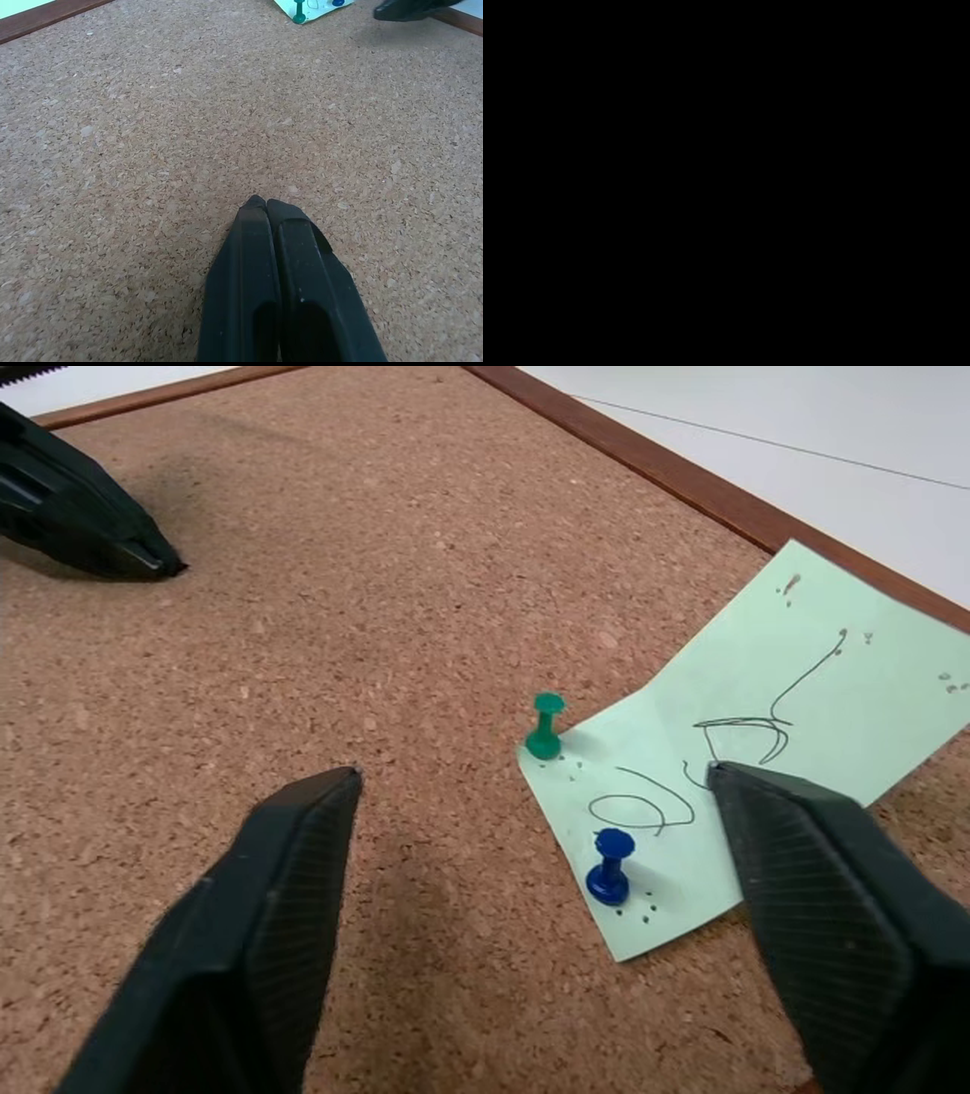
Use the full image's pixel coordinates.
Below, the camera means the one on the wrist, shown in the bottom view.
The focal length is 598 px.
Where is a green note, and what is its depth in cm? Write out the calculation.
Pixel: (788, 691)
Opposite edges: (572, 869), (914, 610)
Size in pixels = √((914 - 572)² + (869 - 610)²) = 429 px
Actual size ≈ 7.7 cm
Depth = focal length × actual size / size in pixels = 598 × 7.7 / 429 = 10.7 cm
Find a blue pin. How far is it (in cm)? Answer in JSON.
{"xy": [610, 864], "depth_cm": 10.2}
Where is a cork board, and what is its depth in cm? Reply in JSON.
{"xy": [305, 639], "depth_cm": 16.1}
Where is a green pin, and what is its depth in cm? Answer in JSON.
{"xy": [544, 726], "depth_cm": 12.6}
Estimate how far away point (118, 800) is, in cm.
12.9
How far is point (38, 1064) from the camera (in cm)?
9.5
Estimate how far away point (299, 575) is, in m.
0.18
